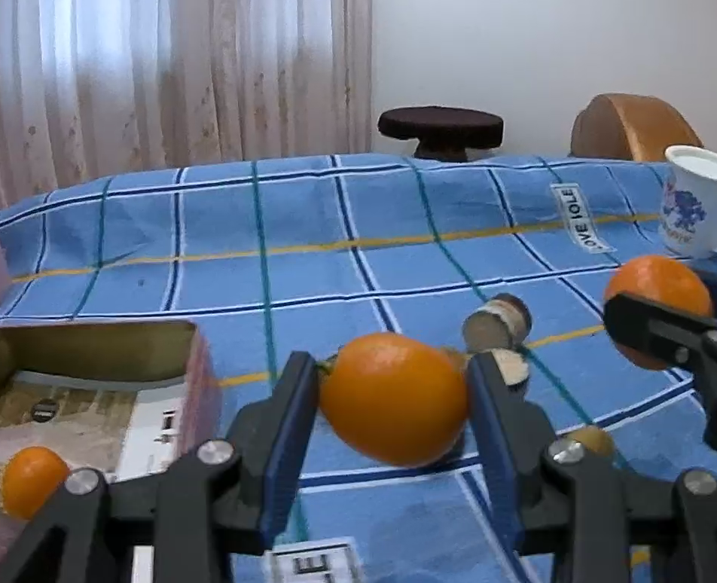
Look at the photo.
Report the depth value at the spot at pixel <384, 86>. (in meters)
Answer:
2.431 meters or so.
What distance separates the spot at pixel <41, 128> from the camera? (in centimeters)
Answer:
I'd estimate 81.5 centimeters.
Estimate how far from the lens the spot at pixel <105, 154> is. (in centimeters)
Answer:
Maybe 108.1 centimeters.
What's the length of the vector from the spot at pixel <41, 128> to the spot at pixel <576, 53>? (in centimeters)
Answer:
The distance is about 243.5 centimeters.
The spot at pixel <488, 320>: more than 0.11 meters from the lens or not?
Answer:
yes
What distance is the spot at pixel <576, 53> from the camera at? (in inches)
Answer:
Estimated at 80.1 inches.
